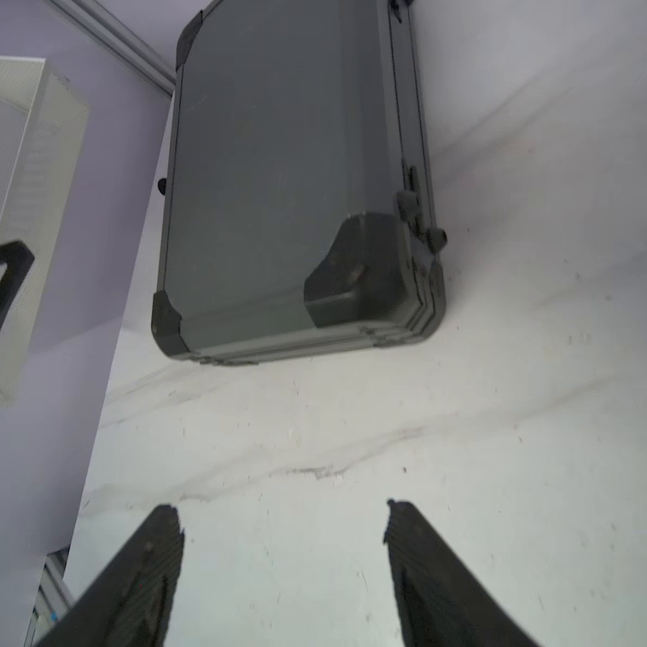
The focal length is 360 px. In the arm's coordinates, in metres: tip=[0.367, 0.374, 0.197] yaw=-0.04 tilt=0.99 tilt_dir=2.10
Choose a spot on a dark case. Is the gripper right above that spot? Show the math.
Dark case: at (302, 241)
Going straight down, the gripper lands at: (463, 483)
Gap right in the picture ≈ -0.042 m
Gap up in the picture ≈ 0.124 m
Picture right, in the arm's axes = (cos(yaw), sin(yaw)) = (cos(-0.04), sin(-0.04)) = (0.999, -0.040)
Picture up, in the arm's axes = (-sin(yaw), cos(yaw)) = (0.040, 0.999)
Move = gap right × picture right + gap up × picture up = -0.042 × (0.999, -0.040) + 0.124 × (0.040, 0.999) = (-0.037, 0.126) m
Goal = tip + move = (0.367, 0.374) + (-0.037, 0.126) = (0.330, 0.500) m
Distance to move = √((-0.037)² + 0.126²) = 0.131 m
Lined up (within 0.02 m)? 0.131 ≥ 0.02, so no
